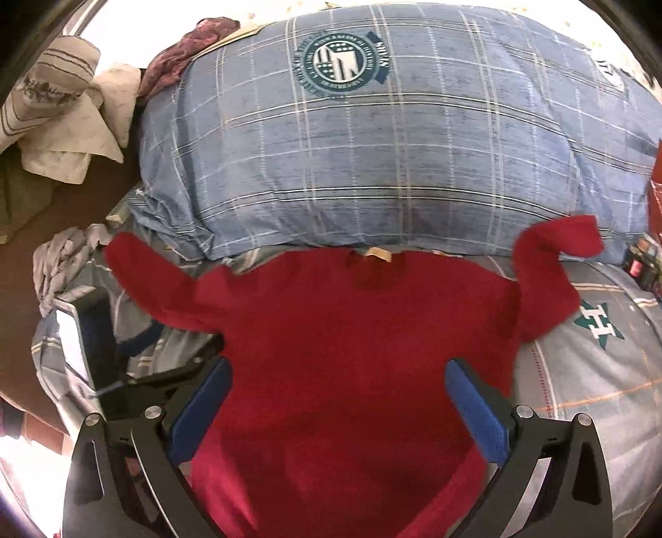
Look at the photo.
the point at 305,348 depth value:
28 cm
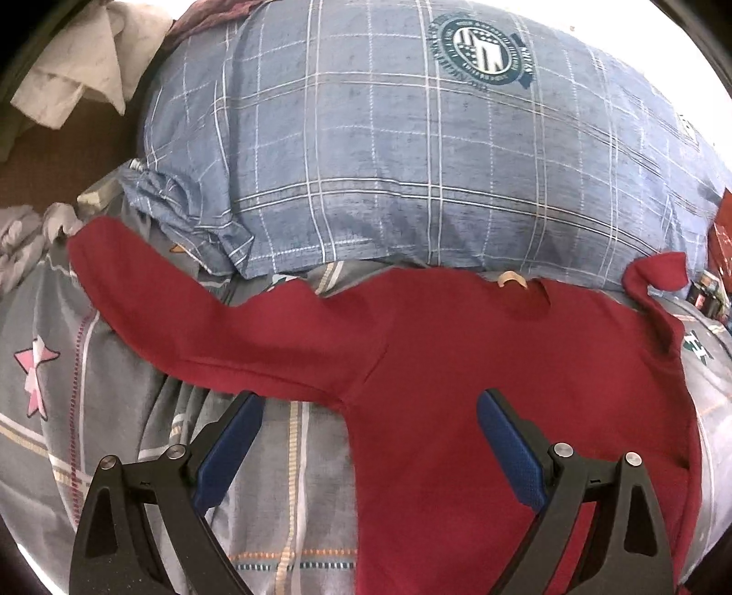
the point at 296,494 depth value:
16 cm
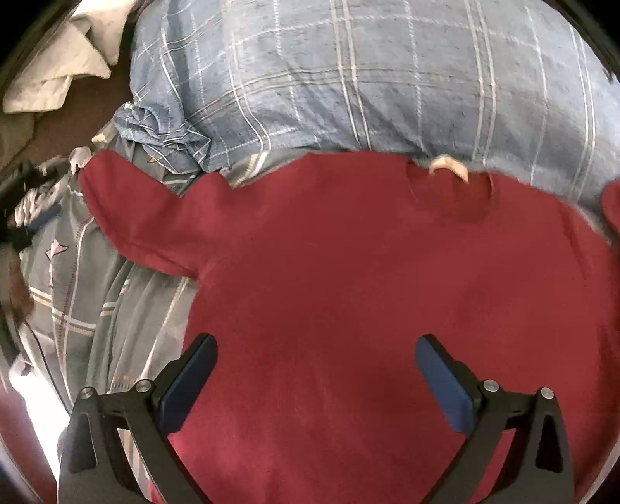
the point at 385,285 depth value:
14 cm
